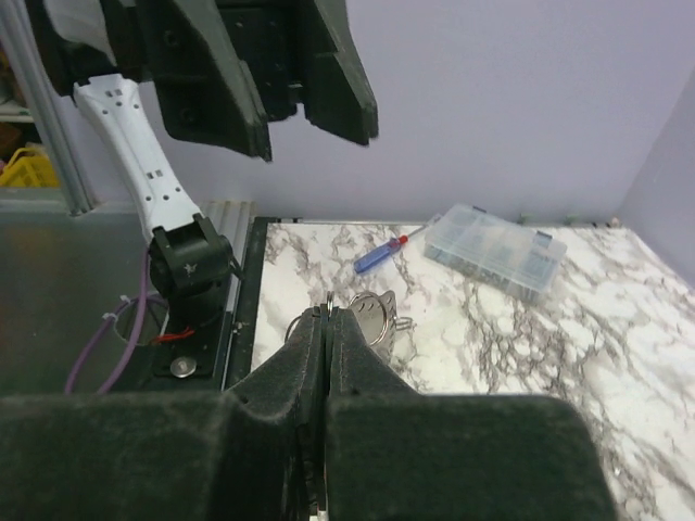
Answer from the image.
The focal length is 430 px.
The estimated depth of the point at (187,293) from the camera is 50.1 cm.
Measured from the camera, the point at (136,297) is 59.2 cm away.
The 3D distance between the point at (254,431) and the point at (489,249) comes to 69.5 cm.
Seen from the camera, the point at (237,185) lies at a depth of 77.5 cm.
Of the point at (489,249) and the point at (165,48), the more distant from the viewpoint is the point at (489,249).
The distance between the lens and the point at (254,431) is 4.2 cm.
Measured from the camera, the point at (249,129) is 13.0 cm away.
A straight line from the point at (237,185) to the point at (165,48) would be 62.4 cm long.
